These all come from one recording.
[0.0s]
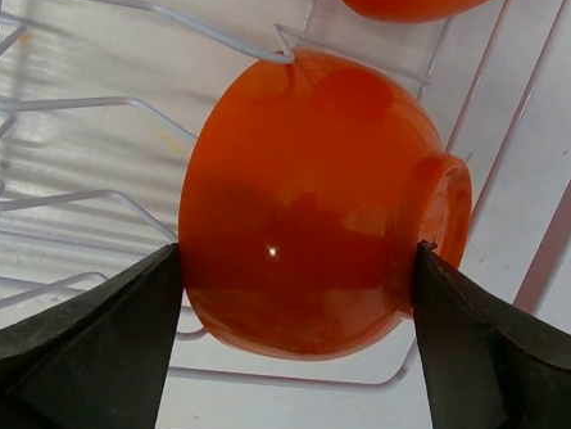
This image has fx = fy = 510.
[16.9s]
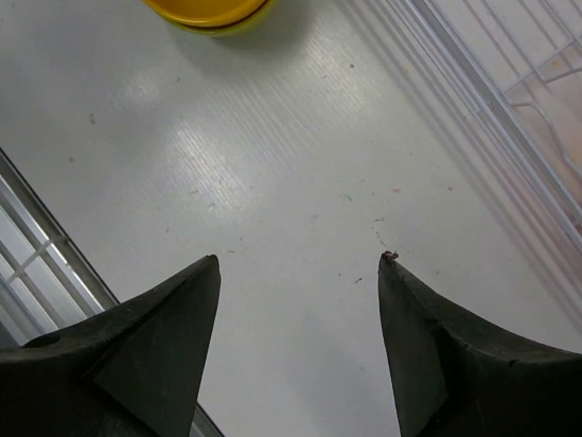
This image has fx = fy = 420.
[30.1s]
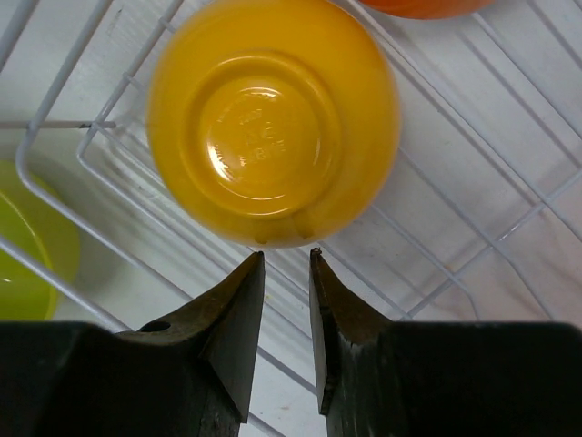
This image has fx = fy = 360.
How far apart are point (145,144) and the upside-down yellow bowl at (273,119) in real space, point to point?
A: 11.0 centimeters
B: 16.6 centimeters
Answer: A: 11.0 centimeters
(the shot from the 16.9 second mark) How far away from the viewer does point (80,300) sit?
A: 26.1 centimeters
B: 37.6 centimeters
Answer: B: 37.6 centimeters
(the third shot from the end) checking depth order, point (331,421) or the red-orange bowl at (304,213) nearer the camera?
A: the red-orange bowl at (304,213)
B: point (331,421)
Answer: A: the red-orange bowl at (304,213)
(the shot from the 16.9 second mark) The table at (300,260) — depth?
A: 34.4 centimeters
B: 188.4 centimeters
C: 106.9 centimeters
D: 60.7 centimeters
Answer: A: 34.4 centimeters
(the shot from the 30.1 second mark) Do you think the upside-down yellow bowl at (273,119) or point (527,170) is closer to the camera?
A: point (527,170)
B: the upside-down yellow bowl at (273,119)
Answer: B: the upside-down yellow bowl at (273,119)
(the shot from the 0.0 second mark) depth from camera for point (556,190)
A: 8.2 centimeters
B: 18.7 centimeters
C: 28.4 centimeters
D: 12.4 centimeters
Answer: C: 28.4 centimeters
